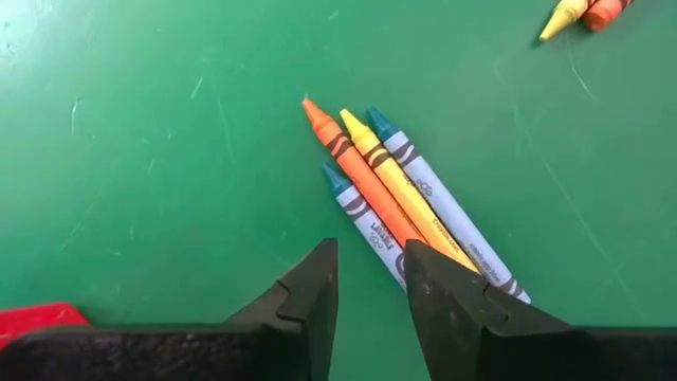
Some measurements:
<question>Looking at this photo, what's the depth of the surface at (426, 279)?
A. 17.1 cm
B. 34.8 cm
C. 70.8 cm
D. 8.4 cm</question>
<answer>D</answer>
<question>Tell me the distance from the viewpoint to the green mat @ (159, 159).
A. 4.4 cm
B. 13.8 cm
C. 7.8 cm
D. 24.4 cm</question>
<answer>B</answer>
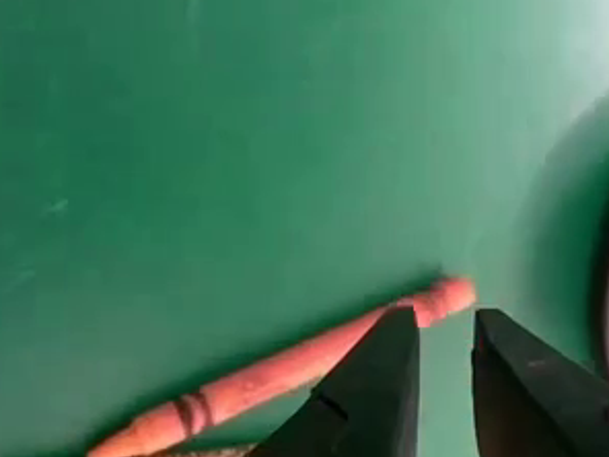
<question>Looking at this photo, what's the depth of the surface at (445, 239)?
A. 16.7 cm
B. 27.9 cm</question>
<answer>A</answer>
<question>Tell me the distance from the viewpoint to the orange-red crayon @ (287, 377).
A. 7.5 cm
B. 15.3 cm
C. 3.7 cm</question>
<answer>B</answer>
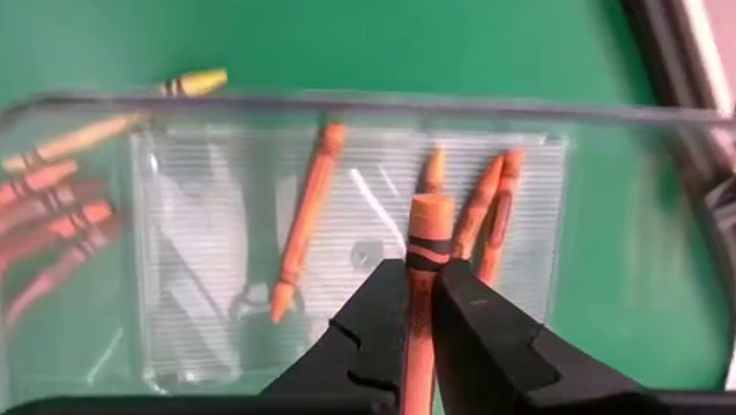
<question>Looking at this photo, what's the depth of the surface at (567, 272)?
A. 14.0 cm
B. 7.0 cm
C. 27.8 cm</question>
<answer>C</answer>
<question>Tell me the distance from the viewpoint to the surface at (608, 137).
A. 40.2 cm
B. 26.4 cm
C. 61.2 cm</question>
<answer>B</answer>
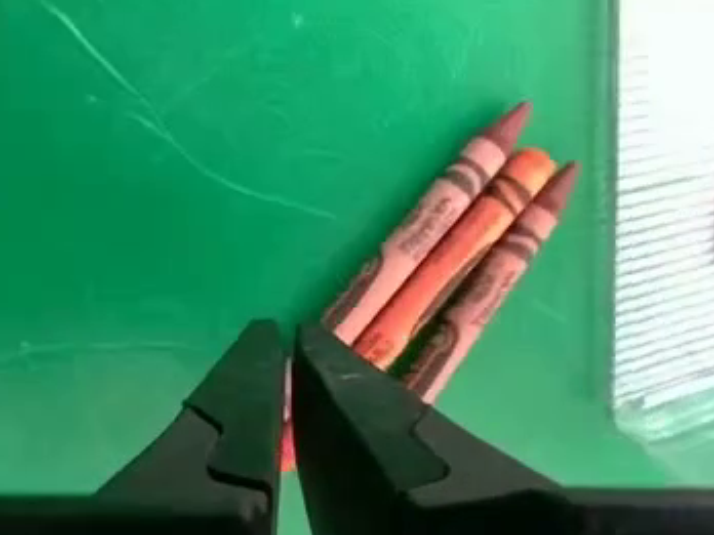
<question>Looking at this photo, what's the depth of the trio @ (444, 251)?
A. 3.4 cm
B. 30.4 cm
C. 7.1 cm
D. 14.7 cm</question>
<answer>D</answer>
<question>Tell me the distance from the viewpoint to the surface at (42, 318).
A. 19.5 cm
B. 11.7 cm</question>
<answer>B</answer>
